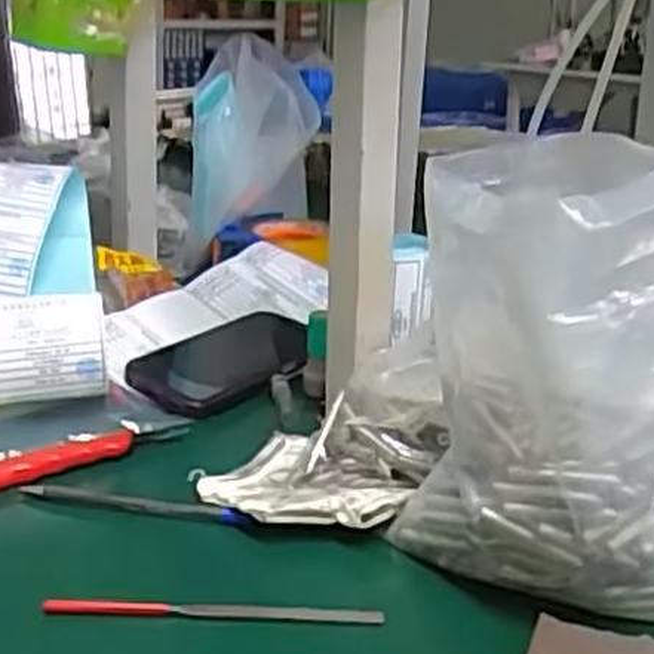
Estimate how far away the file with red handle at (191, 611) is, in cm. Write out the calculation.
Opposite edges: (40, 605), (385, 618)
Physical span ≈ 16.1 cm
Apparent span = √((385 − 40)² + (618 − 605)²) = 345 px
Focal length ≈ 960 px
Depth = focal length × physical span / apparent span = 960 × 16.1 / 345 = 44.8 cm
